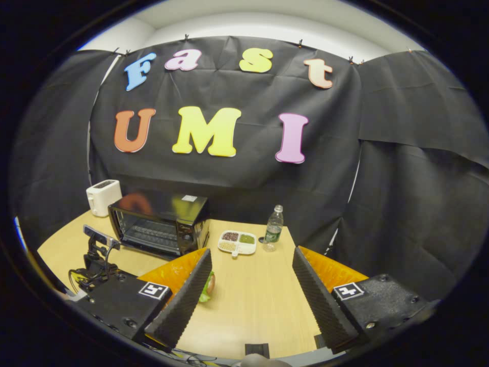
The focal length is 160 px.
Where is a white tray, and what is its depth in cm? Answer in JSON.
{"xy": [228, 246], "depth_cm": 61.9}
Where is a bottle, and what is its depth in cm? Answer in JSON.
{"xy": [276, 219], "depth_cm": 58.7}
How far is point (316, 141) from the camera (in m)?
0.792
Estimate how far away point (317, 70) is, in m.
0.679
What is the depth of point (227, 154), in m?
0.806
